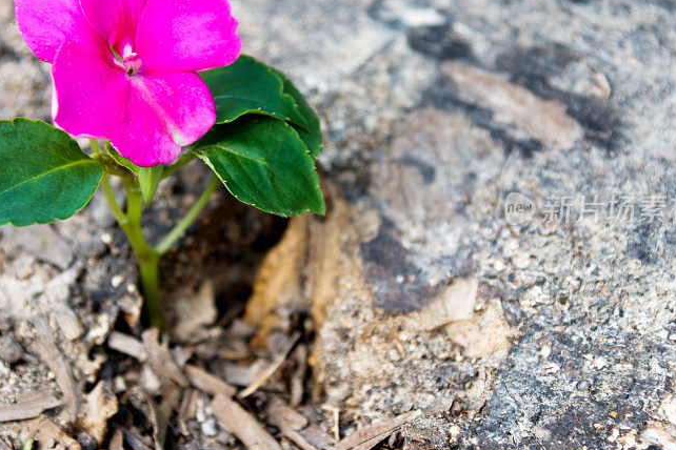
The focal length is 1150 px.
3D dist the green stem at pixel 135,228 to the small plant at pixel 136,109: 0.037m
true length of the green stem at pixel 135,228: 0.041m
